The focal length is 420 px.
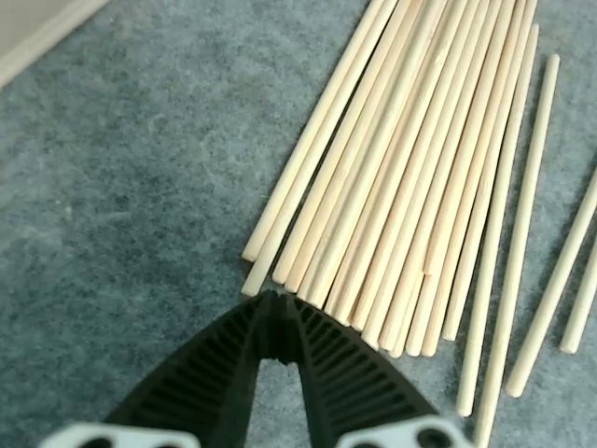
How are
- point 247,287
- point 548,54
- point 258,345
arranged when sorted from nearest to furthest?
point 258,345 < point 247,287 < point 548,54

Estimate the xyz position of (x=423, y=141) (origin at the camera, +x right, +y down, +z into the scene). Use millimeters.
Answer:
(53, -38, 192)

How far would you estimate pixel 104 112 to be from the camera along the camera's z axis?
0.174 meters

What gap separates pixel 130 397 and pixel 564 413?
0.171 m

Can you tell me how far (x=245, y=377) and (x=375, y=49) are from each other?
0.568 ft

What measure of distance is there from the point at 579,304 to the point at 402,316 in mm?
87

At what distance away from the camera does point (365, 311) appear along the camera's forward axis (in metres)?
0.161

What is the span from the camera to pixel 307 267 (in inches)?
6.50

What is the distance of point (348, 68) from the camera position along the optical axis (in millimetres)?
202

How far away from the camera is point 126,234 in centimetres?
16.1

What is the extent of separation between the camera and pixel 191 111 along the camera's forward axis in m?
0.185

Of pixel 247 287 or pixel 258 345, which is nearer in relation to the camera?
pixel 258 345

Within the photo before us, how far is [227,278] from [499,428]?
0.398ft

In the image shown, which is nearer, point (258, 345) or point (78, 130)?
point (258, 345)

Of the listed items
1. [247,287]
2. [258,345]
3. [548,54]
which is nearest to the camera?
[258,345]

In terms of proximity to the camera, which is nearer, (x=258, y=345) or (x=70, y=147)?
(x=258, y=345)

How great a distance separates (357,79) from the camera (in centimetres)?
20.2

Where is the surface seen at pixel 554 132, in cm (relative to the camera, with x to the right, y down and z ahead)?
(13.1, -4.9, 22.2)

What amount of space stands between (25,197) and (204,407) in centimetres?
12.4

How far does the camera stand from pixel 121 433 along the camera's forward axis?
7.0 cm

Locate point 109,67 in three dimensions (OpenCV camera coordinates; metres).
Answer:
(-0.085, -0.068, 0.182)

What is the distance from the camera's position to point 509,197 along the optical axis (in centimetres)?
20.3

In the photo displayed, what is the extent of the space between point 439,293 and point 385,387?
9.3cm
